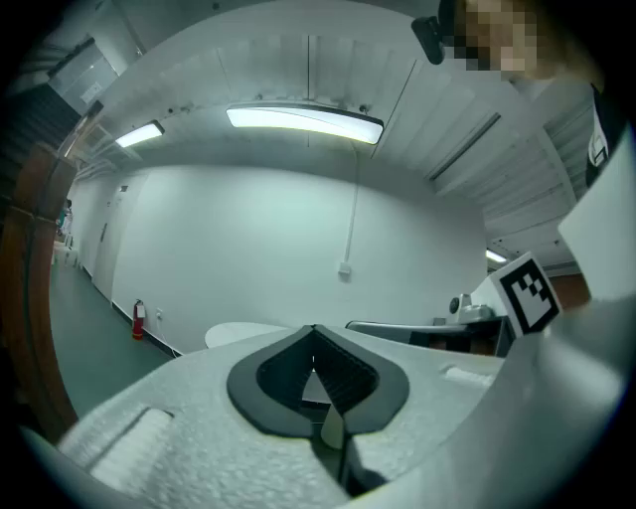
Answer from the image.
<question>how far between the surface at (348, 215) and the surface at (281, 316)
Report lengths in cm. Spell it out.</question>
<answer>one hundred three centimetres</answer>
<question>Looking at this photo, what's the depth of the surface at (340, 230) (cm)? Spell it out.</question>
<answer>one hundred twenty-seven centimetres</answer>
<question>Which one's further back, the surface at (442, 226) or the surface at (202, 328)?</question>
<answer>the surface at (442, 226)</answer>
<question>Tell me the distance between the camera and the surface at (348, 215). Report lengths in cm. Spell it out.</question>
<answer>one hundred thirty centimetres</answer>
<question>What distance separates the surface at (284, 269) from the surface at (340, 230) (cm)? Spell it out.</question>
<answer>fifty-eight centimetres</answer>
